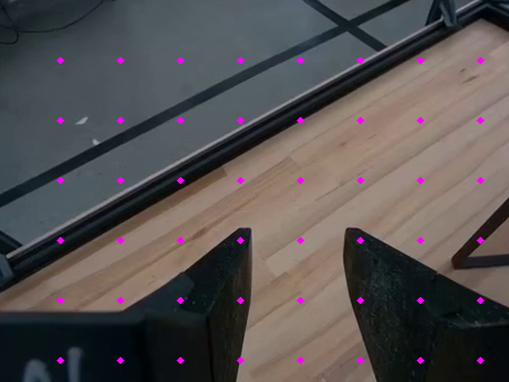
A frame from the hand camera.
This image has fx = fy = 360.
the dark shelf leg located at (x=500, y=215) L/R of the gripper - Right.
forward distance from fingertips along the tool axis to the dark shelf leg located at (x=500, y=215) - 5.8 inches.
